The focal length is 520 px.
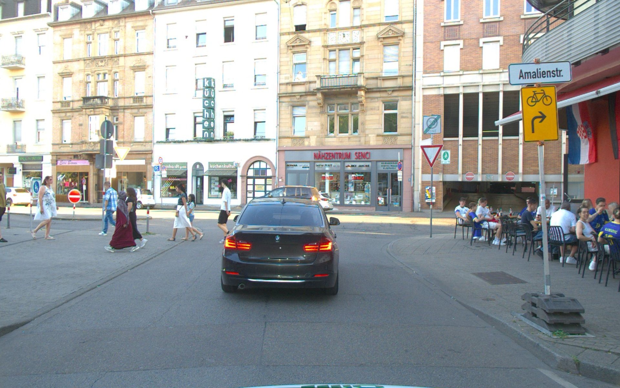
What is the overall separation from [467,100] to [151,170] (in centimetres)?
2689

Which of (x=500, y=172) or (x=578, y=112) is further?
(x=500, y=172)

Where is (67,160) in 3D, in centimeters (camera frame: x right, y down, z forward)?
(-2299, -271, 4847)

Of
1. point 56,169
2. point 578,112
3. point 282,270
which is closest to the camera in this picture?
point 282,270

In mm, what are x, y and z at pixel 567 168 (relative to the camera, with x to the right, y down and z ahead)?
(7193, -609, 14855)

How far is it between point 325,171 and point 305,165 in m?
1.82

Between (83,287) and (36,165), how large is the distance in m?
47.8

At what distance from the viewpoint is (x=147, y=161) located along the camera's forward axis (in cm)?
4535

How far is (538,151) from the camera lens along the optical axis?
114ft

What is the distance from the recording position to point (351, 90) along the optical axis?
38344 mm

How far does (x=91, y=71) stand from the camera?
47620mm

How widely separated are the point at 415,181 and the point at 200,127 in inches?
743

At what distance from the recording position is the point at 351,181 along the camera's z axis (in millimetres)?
39860

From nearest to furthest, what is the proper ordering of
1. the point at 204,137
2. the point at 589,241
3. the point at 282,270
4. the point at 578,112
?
the point at 282,270 → the point at 589,241 → the point at 578,112 → the point at 204,137

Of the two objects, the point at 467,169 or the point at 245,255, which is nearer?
the point at 245,255

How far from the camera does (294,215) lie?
24.5 ft

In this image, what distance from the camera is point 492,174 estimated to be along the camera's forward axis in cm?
3553

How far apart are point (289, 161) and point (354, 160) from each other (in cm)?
533

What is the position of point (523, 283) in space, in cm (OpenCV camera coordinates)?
(359, 152, 898)

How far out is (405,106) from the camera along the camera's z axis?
37791mm

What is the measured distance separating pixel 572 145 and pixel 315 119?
28147 millimetres

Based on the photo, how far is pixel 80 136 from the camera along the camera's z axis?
4801 cm

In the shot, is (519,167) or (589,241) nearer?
(589,241)
